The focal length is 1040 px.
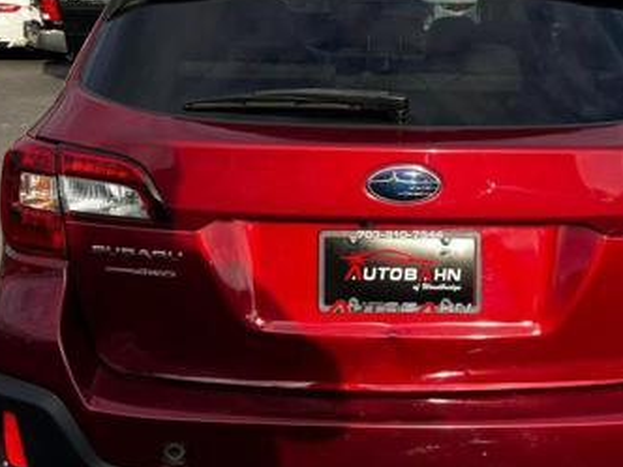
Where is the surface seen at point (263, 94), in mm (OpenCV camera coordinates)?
(-112, -326, 2424)

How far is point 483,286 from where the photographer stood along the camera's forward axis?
2327 millimetres

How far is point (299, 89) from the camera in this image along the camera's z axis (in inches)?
96.2

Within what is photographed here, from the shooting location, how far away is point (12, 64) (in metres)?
17.1

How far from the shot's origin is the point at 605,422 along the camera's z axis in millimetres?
2320

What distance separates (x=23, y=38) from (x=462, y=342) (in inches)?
625

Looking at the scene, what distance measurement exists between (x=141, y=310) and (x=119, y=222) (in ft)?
0.68

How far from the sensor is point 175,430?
2355mm

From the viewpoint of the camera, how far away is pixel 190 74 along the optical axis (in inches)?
98.7

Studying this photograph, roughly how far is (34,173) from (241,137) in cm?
53

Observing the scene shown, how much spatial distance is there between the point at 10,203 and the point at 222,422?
2.46 feet

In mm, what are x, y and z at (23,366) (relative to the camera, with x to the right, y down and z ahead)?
(-671, 309, 2460)

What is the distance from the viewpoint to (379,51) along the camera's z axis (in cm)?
253

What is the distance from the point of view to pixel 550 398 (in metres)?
2.37

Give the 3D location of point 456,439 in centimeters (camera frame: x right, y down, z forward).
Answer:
(32, 46, 232)

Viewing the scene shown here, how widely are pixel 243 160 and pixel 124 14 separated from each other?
0.65 meters

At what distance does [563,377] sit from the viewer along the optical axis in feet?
7.77

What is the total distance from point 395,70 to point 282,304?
631 millimetres
